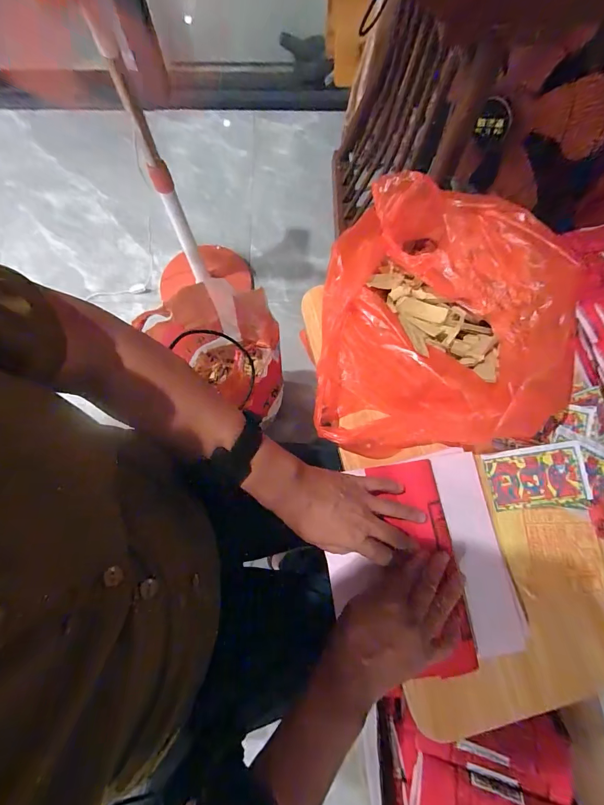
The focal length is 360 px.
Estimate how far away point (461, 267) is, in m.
0.40
